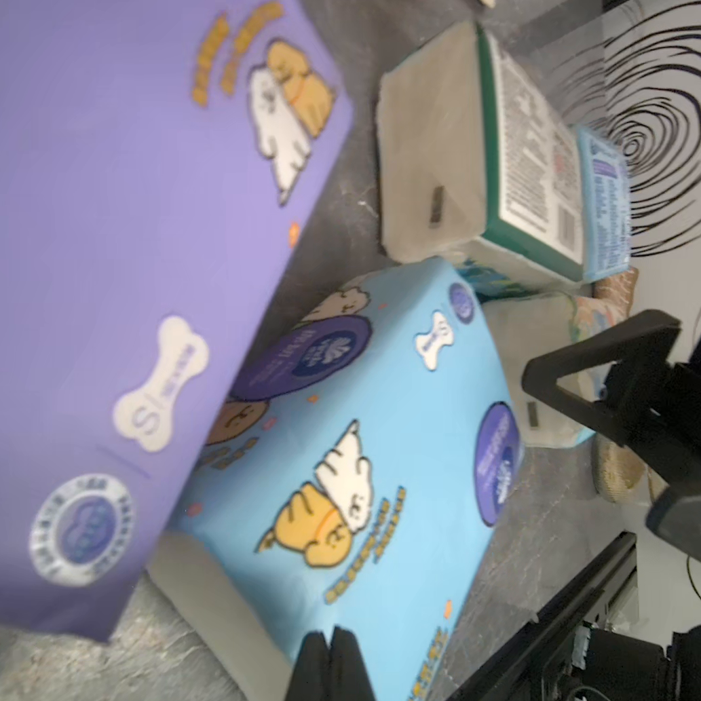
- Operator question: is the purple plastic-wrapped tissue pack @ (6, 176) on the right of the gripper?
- no
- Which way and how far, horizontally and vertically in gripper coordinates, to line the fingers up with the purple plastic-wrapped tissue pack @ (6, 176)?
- 0.045 m left / 0.084 m up
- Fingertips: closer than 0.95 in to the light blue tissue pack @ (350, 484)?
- no
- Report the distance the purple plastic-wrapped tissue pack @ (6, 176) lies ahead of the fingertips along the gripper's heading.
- 0.006 m
